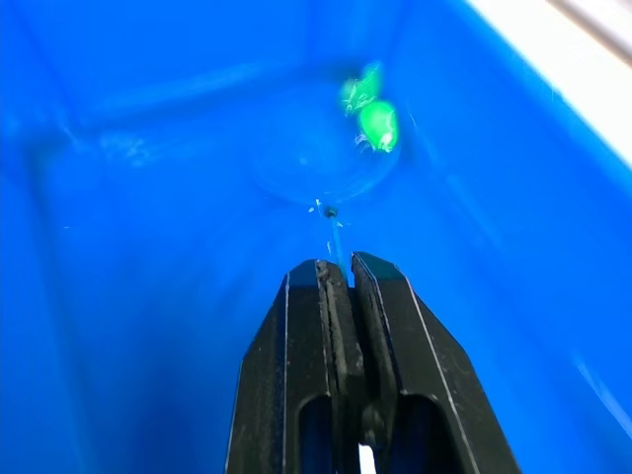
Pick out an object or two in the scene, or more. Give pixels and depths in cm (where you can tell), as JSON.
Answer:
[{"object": "net", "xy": [318, 157]}, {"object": "green fish", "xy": [377, 123], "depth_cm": 16.6}]

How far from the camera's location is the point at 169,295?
0.437 ft

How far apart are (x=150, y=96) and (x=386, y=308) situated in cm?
14.1

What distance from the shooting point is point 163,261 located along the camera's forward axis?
140 mm

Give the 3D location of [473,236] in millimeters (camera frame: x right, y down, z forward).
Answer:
(64, 1, 158)

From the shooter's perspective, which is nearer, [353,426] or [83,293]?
[353,426]

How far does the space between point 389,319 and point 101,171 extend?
0.140m

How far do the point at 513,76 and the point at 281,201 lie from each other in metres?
0.092

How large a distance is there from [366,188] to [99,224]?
4.17 inches

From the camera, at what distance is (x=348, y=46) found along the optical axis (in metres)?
0.175

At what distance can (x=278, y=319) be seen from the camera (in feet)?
0.220

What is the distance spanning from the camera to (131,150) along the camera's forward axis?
160mm

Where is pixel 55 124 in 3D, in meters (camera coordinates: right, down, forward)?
(-0.101, -0.043, 0.149)

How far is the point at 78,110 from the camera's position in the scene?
151 millimetres

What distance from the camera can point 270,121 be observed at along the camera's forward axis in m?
0.174

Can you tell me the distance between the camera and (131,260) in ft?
0.457

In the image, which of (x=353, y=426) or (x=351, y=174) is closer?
(x=353, y=426)
